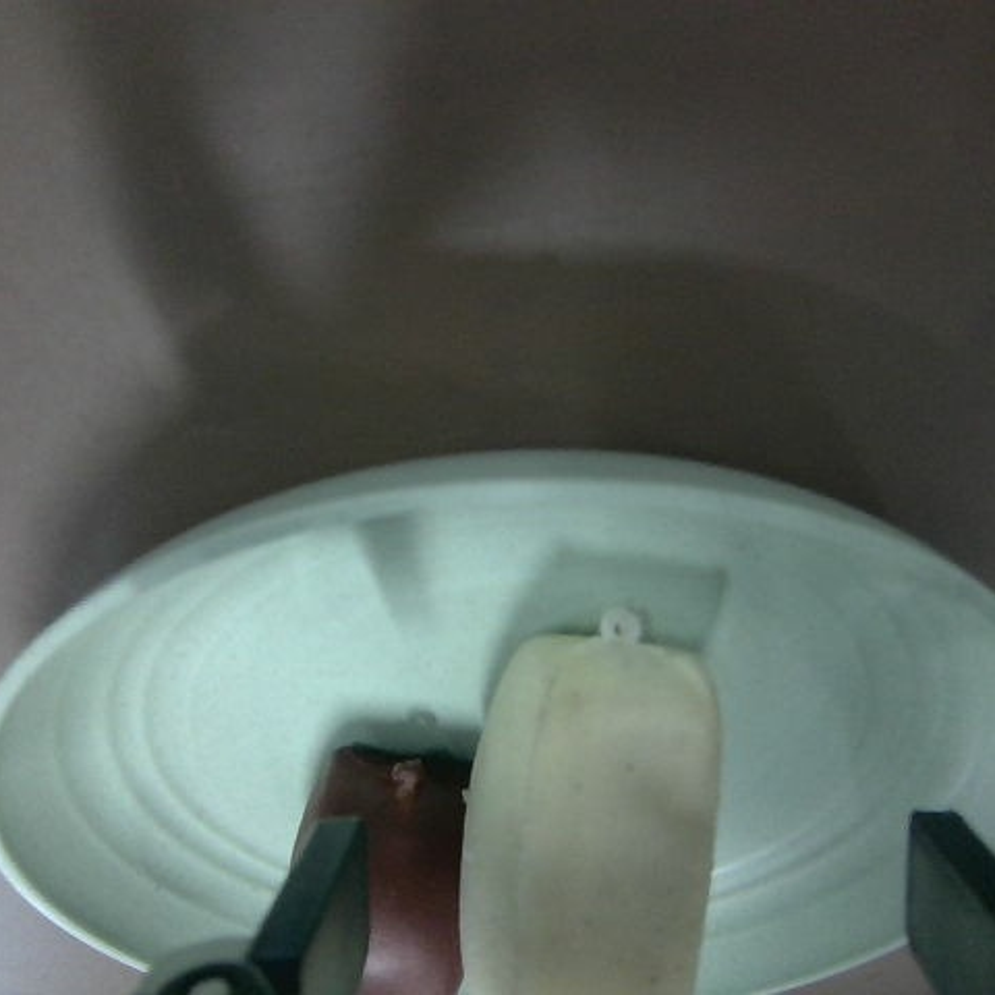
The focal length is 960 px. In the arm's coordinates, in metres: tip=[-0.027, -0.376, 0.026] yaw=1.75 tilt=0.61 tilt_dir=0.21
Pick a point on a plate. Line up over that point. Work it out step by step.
Plate: pixel (152, 745)
Going straight down, the gripper lands at: (631, 846)
Offset right in the image ≈ -0.091 m
Offset up in the image ≈ -0.009 m, after correcting for the viewing angle (in raw pixels, the point is above the landing spot)
Image right, in the arm's axes = (cos(yaw), sin(yaw)) = (cos(1.75), sin(1.75)) = (-0.178, 0.984)
Image up, in the arm's axes = (-sin(yaw), cos(yaw)) = (-0.984, -0.178)
Move = offset right × image right + offset up × image up = -0.091 × (-0.178, 0.984) + (-0.009) × (-0.984, -0.178) = (0.025, -0.088) m
Goal = tip + move = (-0.027, -0.376) + (0.025, -0.088) = (-0.002, -0.464) m
Distance to move = √(0.025² + (-0.088)²) = 0.091 m
Lined up to begin with (within 0.02 m)? 0.091 ≥ 0.02, so no
